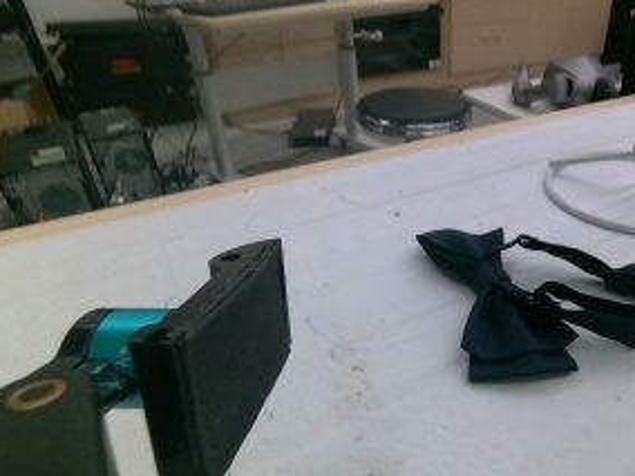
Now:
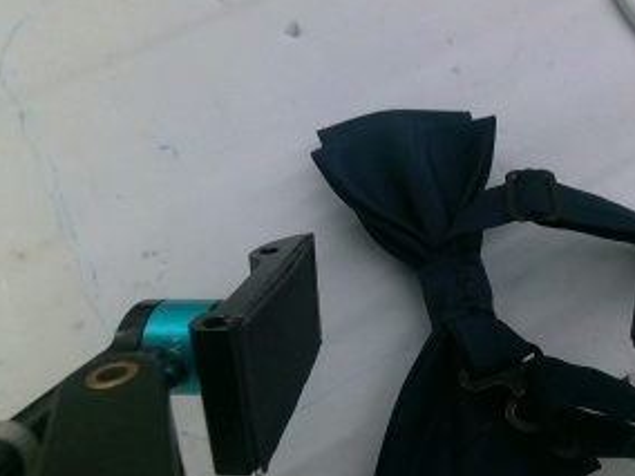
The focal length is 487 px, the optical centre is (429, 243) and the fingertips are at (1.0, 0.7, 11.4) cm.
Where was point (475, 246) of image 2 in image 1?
[498, 257]
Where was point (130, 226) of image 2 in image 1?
[316, 276]
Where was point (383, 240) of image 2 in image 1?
[453, 267]
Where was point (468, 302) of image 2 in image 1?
[499, 276]
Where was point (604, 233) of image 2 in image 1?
[572, 259]
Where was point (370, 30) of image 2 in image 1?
[435, 213]
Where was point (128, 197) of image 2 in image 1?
[315, 267]
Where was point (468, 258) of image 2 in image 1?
[497, 261]
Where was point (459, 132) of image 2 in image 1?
[486, 231]
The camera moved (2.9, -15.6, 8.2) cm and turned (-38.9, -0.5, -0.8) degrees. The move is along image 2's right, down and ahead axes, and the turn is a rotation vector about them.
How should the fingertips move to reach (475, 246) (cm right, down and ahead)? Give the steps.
In image 1: (498, 257)
Lens distortion: small
Without the rotation = (498, 257) rotated by (38.9, 0.5, 0.8) degrees = (523, -126)
Disparity in y = -126 - 246 = -372 px
Pixels from centre = -126 - 243 = -369 px
Depth = (focal length * move down - pixels from centre * move ahead) / disparity = (487 * (-15.6) - (-369) * 8.2) / (-372) = (-7597.2 - (-3025.8)) / (-372) = -4571.4 / (-372) = 12.3 cm
Right of the camera = (x - centre x) * depth / focal length = (475 - 429) * 12.3 / 487 = 1.2 cm
Down from the camera = (y - centre y) * depth / focal length = (246 - 243) * 12.3 / 487 = 0.1 cm
Offset = (right, down, depth) - fingertips = (1.2, 0.1, 12.3) - (1.0, 0.7, 11.4) = (0.2, -0.6, 0.9) cm
Between the fingers? maybe
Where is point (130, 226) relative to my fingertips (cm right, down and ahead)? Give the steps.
In image 1: (316, 276)
Lens distortion: small
Without the rotation = (316, 276) rotated by (38.9, 0.5, 0.8) degrees = (299, -100)
Disparity in y = -100 - 226 = -326 px
Pixels from centre = -100 - 243 = -343 px
Depth = (focal length * move down - pixels from centre * move ahead) / disparity = (487 * (-15.6) - (-343) * 8.2) / (-326) = (-7597.2 - (-2812.6)) / (-326) = -4784.6 / (-326) = 14.7 cm
Right of the camera = (x - centre x) * depth / focal length = (130 - 429) * 14.7 / 487 = -9.0 cm
Down from the camera = (y - centre y) * depth / focal length = (226 - 243) * 14.7 / 487 = -0.5 cm
Offset = (right, down, depth) - fingertips = (-9.0, -0.5, 14.7) - (1.0, 0.7, 11.4) = (-10.0, -1.2, 3.3) cm
Between the fingers? no
